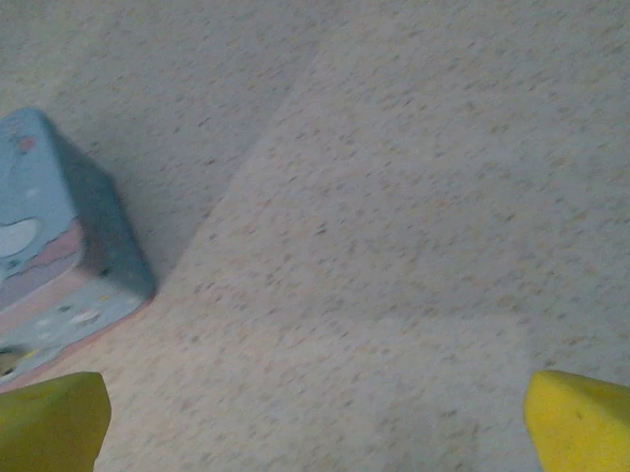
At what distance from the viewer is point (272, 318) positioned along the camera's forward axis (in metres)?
0.25

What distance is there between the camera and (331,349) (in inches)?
9.30

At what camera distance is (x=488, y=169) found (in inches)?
10.40

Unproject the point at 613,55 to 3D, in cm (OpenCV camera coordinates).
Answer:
(20.0, -12.1, 28.2)

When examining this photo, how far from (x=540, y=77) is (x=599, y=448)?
0.911ft

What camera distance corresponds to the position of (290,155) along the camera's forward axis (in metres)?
0.30

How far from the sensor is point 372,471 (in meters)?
0.21

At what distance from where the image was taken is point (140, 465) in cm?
22.9

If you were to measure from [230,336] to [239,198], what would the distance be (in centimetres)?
9.5

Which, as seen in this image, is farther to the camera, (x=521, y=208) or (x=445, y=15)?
(x=445, y=15)

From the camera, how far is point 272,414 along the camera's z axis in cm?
22.8

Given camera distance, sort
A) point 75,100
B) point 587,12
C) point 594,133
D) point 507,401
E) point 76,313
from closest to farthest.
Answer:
point 507,401 < point 76,313 < point 594,133 < point 587,12 < point 75,100

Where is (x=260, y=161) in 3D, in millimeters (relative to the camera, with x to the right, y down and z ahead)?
(-39, -53, 299)

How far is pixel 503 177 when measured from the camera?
0.26 meters

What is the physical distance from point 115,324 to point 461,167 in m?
0.24

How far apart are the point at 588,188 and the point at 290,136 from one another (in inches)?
7.57

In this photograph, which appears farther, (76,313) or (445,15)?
(445,15)

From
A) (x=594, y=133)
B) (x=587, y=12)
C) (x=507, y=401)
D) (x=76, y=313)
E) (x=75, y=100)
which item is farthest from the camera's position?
(x=75, y=100)

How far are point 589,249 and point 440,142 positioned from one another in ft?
0.35

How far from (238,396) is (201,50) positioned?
0.932 ft

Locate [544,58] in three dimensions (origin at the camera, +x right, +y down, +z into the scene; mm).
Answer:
(159, -123, 291)

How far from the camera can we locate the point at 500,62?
11.66 inches
